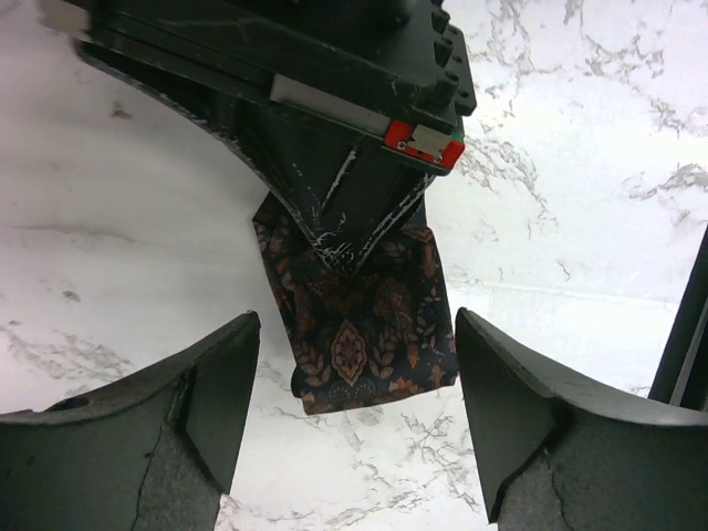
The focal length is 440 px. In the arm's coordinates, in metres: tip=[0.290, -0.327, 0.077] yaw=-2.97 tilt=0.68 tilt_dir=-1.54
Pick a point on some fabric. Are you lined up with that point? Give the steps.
Fabric: pixel (370, 334)
Spot straight below the gripper: (349, 298)
Gap right in the image ~ 0.008 m
Gap up in the image ~ -0.014 m
Image right, in the arm's axes = (cos(yaw), sin(yaw)) = (cos(-2.97), sin(-2.97)) = (-0.985, -0.171)
Image up, in the arm's axes = (-sin(yaw), cos(yaw)) = (0.171, -0.985)
Move = gap right * image right + gap up * image up = 0.008 * (-0.985, -0.171) + (-0.014) * (0.171, -0.985) = (-0.010, 0.012) m
New position = tip + move = (0.290, -0.327) + (-0.010, 0.012) = (0.280, -0.315) m
Length of the move = sqrt((-0.010)**2 + 0.012**2) = 0.016 m
Lined up (within 0.02 m)? 0.016 < 0.02, so yes
